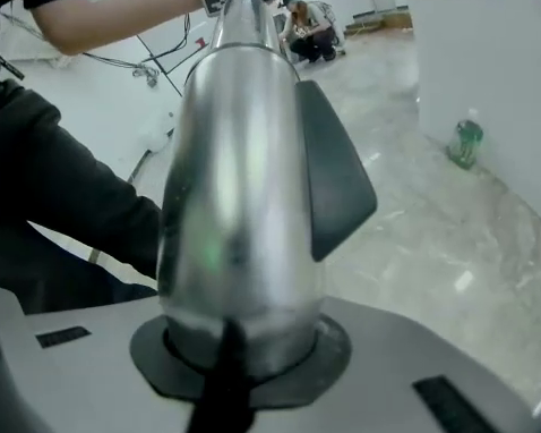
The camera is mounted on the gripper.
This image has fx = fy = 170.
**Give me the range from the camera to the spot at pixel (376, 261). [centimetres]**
47 cm or so.

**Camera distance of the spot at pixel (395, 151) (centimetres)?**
Maybe 64 cm.

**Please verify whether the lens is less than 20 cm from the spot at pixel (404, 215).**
no

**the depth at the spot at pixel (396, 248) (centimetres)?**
Depth: 46 cm.

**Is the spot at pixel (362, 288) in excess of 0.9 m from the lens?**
no

